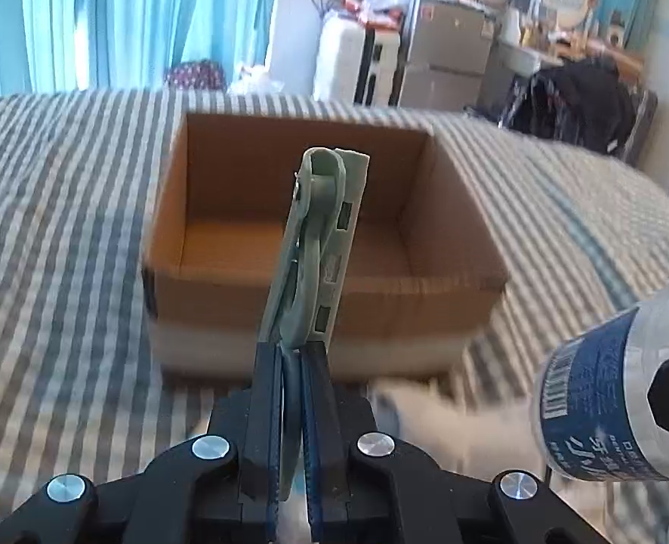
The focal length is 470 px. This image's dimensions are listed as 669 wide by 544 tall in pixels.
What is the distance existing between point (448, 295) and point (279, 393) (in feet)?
0.598

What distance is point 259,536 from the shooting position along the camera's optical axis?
69mm

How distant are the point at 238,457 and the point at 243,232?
34.9cm

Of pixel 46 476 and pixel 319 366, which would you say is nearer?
pixel 319 366

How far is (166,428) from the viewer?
273mm

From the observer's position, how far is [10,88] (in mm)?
1119

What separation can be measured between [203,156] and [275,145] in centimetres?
6.3

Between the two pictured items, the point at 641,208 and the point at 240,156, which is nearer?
the point at 240,156

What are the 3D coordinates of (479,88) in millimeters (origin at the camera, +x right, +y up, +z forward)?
(691, 830, 1962)

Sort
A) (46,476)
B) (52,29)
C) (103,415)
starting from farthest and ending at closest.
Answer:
1. (52,29)
2. (103,415)
3. (46,476)

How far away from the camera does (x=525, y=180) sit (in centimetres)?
58.0

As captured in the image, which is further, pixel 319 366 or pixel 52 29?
pixel 52 29

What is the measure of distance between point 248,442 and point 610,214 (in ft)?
2.131

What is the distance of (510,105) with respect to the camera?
1341mm

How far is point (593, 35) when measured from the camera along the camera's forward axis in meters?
2.137

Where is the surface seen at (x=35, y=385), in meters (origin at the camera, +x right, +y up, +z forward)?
(-0.201, -0.082, 0.263)

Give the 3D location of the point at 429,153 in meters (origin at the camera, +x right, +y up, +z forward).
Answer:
(0.086, 0.104, 0.400)

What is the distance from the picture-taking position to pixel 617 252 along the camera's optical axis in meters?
0.494

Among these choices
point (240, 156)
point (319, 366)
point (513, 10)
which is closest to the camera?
point (319, 366)

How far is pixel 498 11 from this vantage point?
2.049 m

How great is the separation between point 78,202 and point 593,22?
2.791 metres

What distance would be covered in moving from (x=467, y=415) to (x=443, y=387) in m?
0.072

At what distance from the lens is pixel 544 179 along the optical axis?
1.946ft
